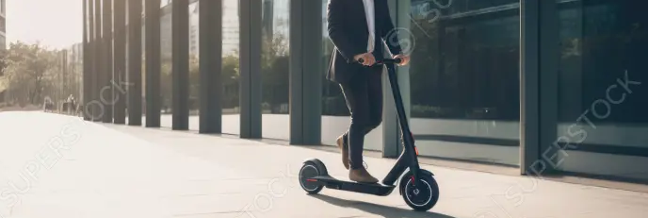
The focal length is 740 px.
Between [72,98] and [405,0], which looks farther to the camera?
[72,98]

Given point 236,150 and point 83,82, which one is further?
point 83,82

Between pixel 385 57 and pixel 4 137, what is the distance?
1396 cm

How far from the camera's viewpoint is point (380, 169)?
7941 millimetres

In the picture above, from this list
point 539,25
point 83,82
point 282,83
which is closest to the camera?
point 539,25

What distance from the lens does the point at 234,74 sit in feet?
53.8

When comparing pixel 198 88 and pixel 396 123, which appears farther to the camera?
pixel 198 88

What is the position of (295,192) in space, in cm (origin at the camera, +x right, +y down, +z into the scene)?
(-23, 68, 598)

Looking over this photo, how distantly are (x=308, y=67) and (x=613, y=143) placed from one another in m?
5.04

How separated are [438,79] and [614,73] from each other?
2.55m

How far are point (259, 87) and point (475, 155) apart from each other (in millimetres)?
5759

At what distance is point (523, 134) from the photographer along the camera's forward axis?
23.5 ft

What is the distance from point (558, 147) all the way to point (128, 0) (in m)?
19.4

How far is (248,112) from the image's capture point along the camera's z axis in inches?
585

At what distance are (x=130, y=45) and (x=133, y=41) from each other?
0.85 feet

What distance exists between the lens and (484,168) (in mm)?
8093

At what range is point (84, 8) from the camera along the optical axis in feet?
117

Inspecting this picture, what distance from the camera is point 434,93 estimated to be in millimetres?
11560

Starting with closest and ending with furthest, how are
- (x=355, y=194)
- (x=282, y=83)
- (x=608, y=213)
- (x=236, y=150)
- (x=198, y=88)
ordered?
(x=608, y=213) < (x=355, y=194) < (x=236, y=150) < (x=282, y=83) < (x=198, y=88)

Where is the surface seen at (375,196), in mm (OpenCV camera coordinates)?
(399, 682, 5738)

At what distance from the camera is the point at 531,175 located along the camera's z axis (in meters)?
7.23

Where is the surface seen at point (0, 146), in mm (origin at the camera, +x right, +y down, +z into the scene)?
(-5764, 671, 12926)

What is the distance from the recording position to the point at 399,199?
5575mm
